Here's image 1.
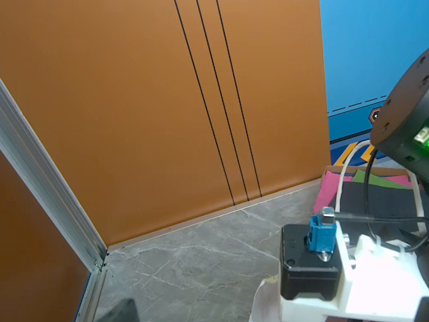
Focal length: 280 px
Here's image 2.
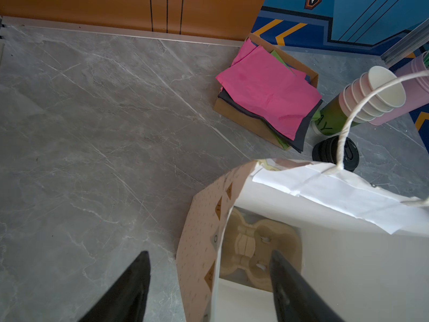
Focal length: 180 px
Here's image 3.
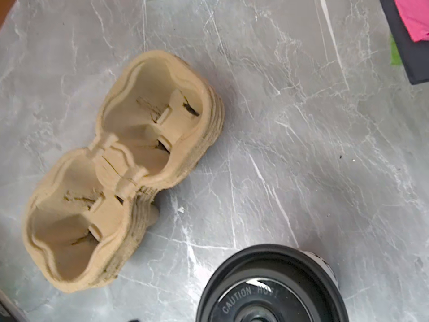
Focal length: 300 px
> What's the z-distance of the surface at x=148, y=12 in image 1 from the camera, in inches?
Roughly 21.1 in
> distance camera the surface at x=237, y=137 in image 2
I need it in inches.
Roughly 16.7 in
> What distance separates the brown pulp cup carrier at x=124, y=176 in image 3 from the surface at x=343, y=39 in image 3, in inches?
Roughly 9.4 in
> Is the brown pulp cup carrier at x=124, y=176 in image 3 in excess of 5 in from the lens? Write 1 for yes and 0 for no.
1
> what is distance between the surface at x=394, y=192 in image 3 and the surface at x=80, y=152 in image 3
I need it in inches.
Roughly 11.3 in
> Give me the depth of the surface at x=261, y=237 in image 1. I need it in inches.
Roughly 23.9 in
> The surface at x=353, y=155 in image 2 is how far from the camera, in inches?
Roughly 16.8 in
